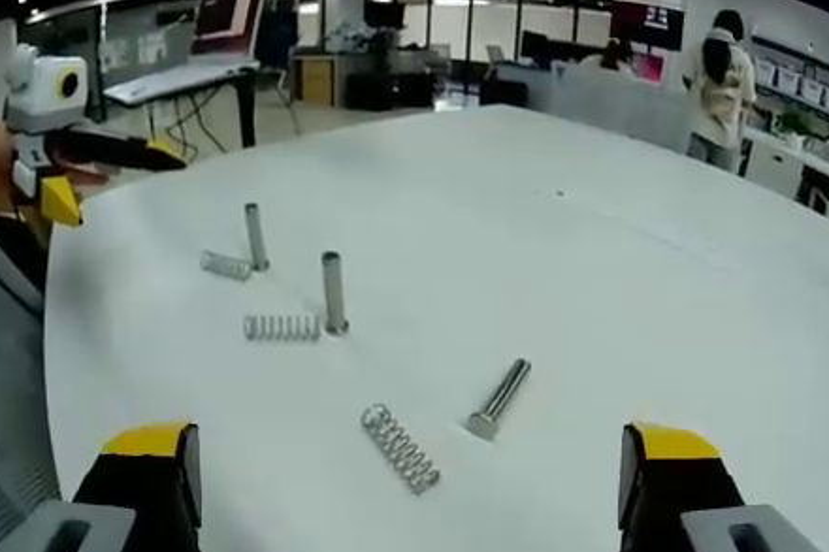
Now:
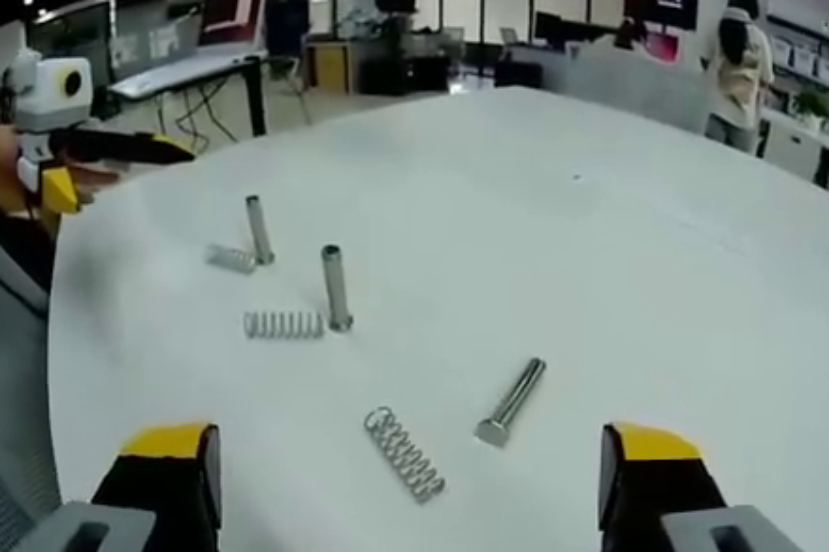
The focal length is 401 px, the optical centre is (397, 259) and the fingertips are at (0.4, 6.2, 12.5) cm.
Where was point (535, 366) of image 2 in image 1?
[520, 365]
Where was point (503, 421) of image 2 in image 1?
[493, 415]
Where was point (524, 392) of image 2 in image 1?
[511, 389]
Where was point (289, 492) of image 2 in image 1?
[288, 486]
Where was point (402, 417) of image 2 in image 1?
[396, 413]
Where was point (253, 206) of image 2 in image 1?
[251, 213]
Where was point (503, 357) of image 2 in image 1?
[490, 358]
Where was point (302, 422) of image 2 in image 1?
[300, 420]
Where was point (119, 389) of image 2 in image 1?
[114, 391]
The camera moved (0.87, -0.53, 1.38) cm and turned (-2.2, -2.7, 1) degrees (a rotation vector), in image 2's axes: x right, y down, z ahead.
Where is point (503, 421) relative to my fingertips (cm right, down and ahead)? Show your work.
Match in image 1: (493, 415)
Lens distortion: large, but it has little effect on this depth
Corrected for the turn = (493, 415) rotated by (2.2, 2.7, -1) degrees = (514, 398)
Parallax in y = 398 - 421 = -23 px
Pixels from centre = 398 - 259 = 139 px
Depth = (focal length * move down - pixels from centre * move ahead) / parallax = (401 * (-0.53) - 139 * 1.38) / (-23) = (-212.53 - 191.82) / (-23) = -404.35 / (-23) = 17.6 cm
Right of the camera: about 5.1 cm
Down from the camera: about 7.8 cm
Offset = (right, down, depth) - fingertips = (5.1, 7.8, 17.6) - (0.4, 6.2, 12.5) = (4.7, 1.6, 5.1) cm
Would closing now pinch that exact spot? no
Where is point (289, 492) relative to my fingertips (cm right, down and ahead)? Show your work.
Match in image 1: (288, 486)
Lens distortion: too large to triangulate
Depth: about 15.9 cm
Right of the camera: about -5.1 cm
Down from the camera: about 10.9 cm
Offset = (right, down, depth) - fingertips = (-5.1, 10.9, 15.9) - (0.4, 6.2, 12.5) = (-5.5, 4.7, 3.4) cm
Would closing now pinch that exact spot? no
